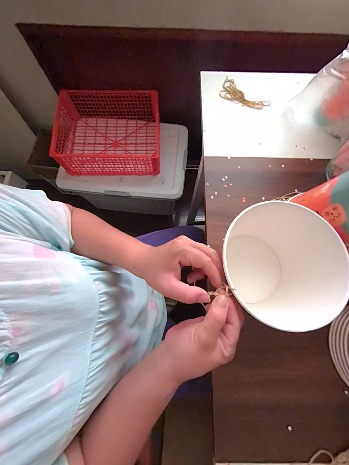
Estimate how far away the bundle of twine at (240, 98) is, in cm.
48.4
